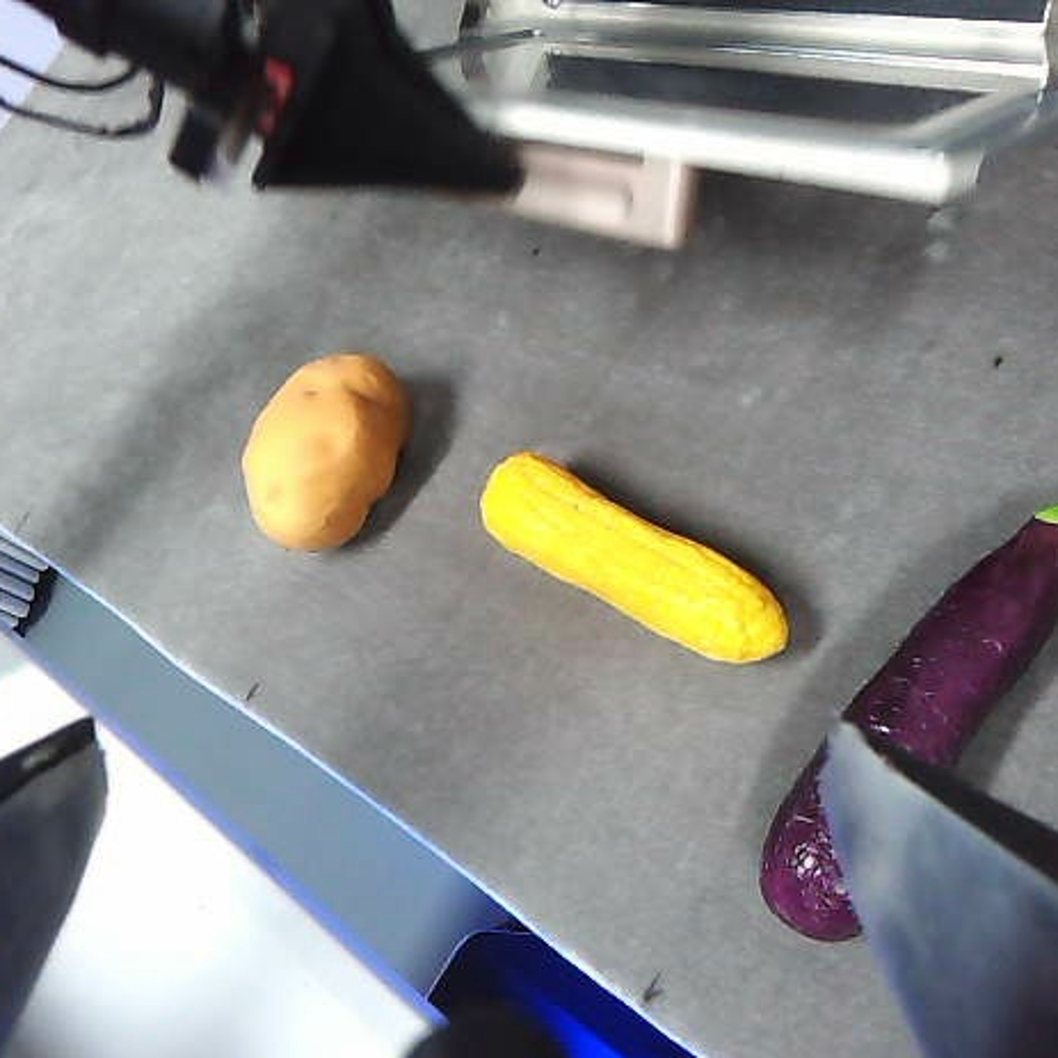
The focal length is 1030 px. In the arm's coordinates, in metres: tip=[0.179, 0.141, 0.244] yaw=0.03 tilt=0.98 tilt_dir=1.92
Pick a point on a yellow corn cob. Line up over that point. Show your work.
Yellow corn cob: at (631, 556)
Spot straight below the gripper: (779, 985)
Error right in the image ~ -0.025 m
Error up in the image ~ 0.135 m
Image right, in the arm's axes = (cos(yaw), sin(yaw)) = (cos(0.03), sin(0.03)) = (1.000, 0.030)
Image up, in the arm's axes = (-sin(yaw), cos(yaw)) = (-0.030, 1.000)
Move = error right * image right + error up * image up = -0.025 * (1.000, 0.030) + 0.135 * (-0.030, 1.000) = (-0.029, 0.134) m
Target = tip + move = (0.179, 0.141) + (-0.029, 0.134) = (0.150, 0.275) m
Length of the move = sqrt((-0.029)**2 + 0.134**2) = 0.137 m
Lined up before the move (within 0.02 m)? 0.137 >= 0.02, so no
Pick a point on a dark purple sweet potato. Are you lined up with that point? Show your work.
Dark purple sweet potato: at (942, 688)
Spot straight below the gripper: (779, 985)
Error right in the image ~ 0.062 m
Error up in the image ~ 0.072 m
Image right, in the arm's axes = (cos(yaw), sin(yaw)) = (cos(0.03), sin(0.03)) = (1.000, 0.030)
Image up, in the arm's axes = (-sin(yaw), cos(yaw)) = (-0.030, 1.000)
Move = error right * image right + error up * image up = 0.062 * (1.000, 0.030) + 0.072 * (-0.030, 1.000) = (0.060, 0.074) m
Target = tip + move = (0.179, 0.141) + (0.060, 0.074) = (0.239, 0.215) m
Length of the move = sqrt(0.060**2 + 0.074**2) = 0.095 m
Lined up (within 0.02 m)? 0.095 >= 0.02, so no
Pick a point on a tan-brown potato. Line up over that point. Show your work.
Tan-brown potato: at (325, 449)
Spot straight below the gripper: (779, 985)
Error right in the image ~ -0.149 m
Error up in the image ~ 0.209 m
Image right, in the arm's axes = (cos(yaw), sin(yaw)) = (cos(0.03), sin(0.03)) = (1.000, 0.030)
Image up, in the arm's axes = (-sin(yaw), cos(yaw)) = (-0.030, 1.000)
Move = error right * image right + error up * image up = -0.149 * (1.000, 0.030) + 0.209 * (-0.030, 1.000) = (-0.155, 0.205) m
Target = tip + move = (0.179, 0.141) + (-0.155, 0.205) = (0.024, 0.346) m
Length of the move = sqrt((-0.155)**2 + 0.205**2) = 0.257 m
Lined up before the move (within 0.02 m)? 0.257 >= 0.02, so no
